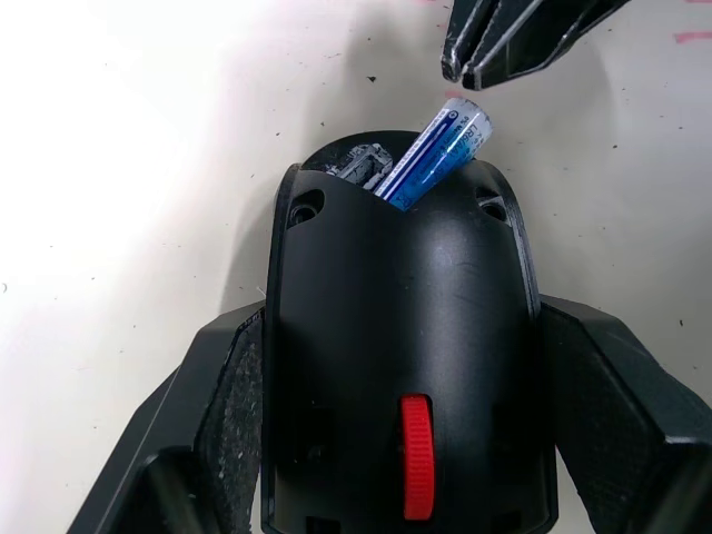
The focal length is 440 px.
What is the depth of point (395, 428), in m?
0.076
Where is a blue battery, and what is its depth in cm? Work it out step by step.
Pixel: (461, 128)
Endpoints: (396, 206), (478, 107)
Size in the image = √((478 − 396)² + (206 − 107)²) = 129 px
Actual size ≈ 2.9 cm
Depth = focal length × actual size ÷ size in the image = 440 × 2.9 ÷ 129 = 9.9 cm
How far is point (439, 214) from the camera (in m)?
0.095
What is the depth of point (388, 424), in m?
0.076
